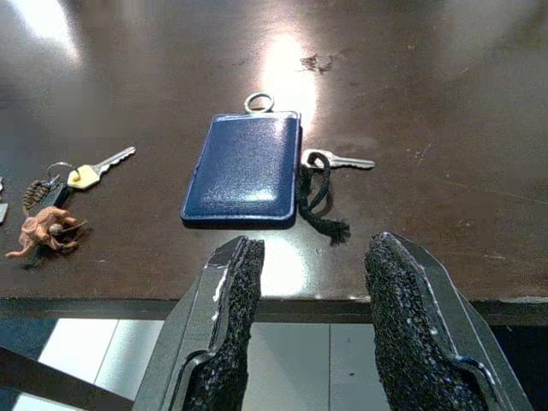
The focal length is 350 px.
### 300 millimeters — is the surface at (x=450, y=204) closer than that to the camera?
yes

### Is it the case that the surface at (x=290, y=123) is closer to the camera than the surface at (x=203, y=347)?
no

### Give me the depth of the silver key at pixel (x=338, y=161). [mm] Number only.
237

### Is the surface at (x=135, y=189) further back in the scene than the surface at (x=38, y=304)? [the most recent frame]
yes

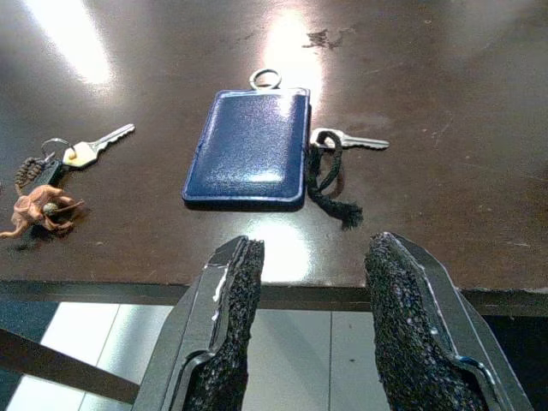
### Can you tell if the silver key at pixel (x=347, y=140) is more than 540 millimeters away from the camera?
no

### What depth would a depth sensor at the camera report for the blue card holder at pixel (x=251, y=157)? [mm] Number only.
211

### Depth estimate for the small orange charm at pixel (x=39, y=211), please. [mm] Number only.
196

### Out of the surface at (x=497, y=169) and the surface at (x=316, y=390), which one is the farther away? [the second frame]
surface at (x=316, y=390)

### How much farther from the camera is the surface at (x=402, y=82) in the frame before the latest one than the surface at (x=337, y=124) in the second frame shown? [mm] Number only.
54

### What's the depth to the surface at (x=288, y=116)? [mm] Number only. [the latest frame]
230

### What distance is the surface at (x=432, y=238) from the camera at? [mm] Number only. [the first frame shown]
192

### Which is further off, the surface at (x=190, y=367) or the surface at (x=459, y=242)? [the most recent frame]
surface at (x=459, y=242)

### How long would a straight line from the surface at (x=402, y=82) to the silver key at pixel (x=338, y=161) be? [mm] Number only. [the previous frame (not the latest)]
110

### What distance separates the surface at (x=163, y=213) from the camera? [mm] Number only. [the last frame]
201

